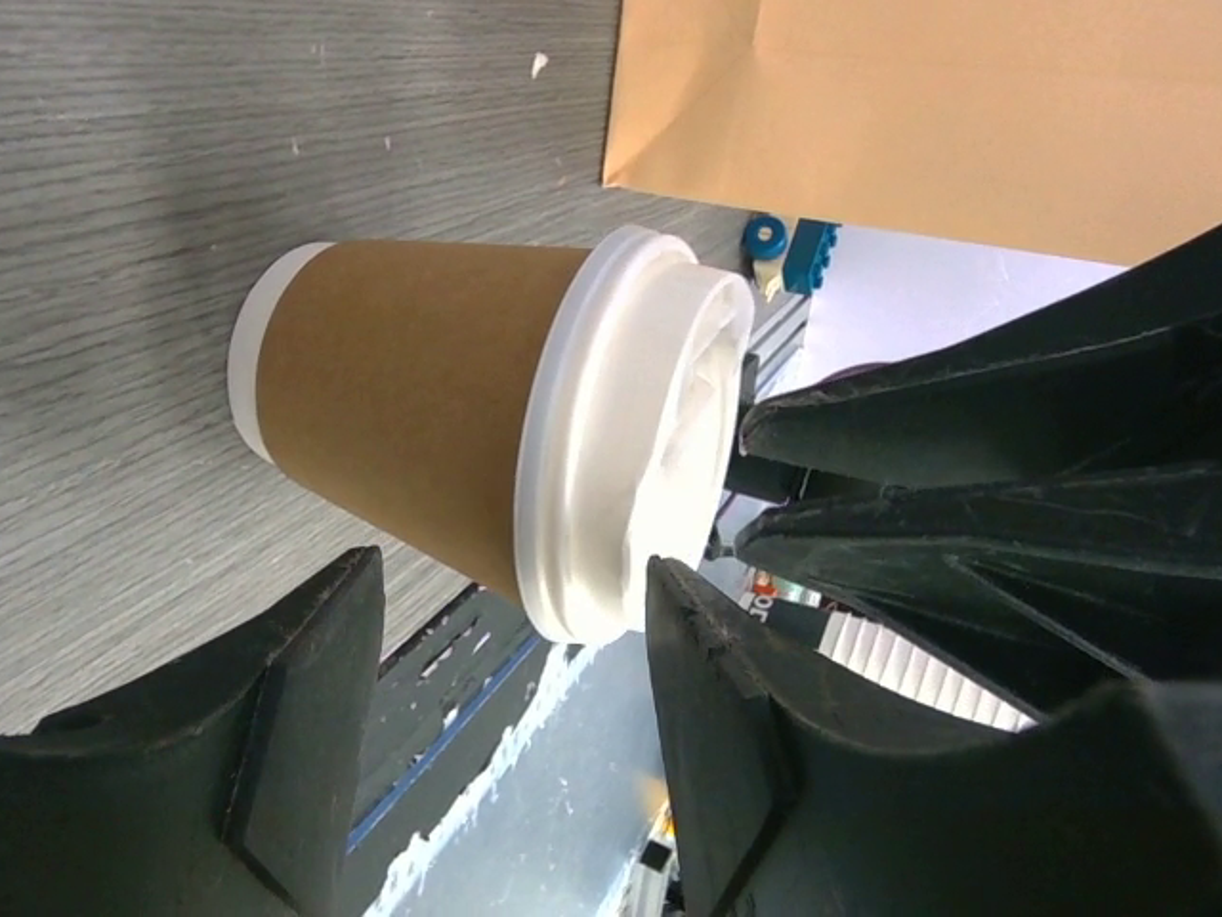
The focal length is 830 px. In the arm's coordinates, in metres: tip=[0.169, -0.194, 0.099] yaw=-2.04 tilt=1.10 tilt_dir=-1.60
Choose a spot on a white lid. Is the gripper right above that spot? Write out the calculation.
White lid: at (634, 390)
Where the gripper would land: (510, 562)
Offset right in the image ≈ 0.019 m
Offset up in the image ≈ 0.030 m
Image right, in the arm's axes = (cos(yaw), sin(yaw)) = (cos(-2.04), sin(-2.04)) = (-0.452, -0.892)
Image up, in the arm's axes = (-sin(yaw), cos(yaw)) = (0.892, -0.452)
Move = offset right × image right + offset up × image up = 0.019 × (-0.452, -0.892) + 0.030 × (0.892, -0.452) = (0.018, -0.031) m
New position = tip + move = (0.169, -0.194) + (0.018, -0.031) = (0.187, -0.225) m
Distance to move = √(0.018² + (-0.031)²) = 0.036 m
Lined up (within 0.02 m)? 0.036 ≥ 0.02, so no
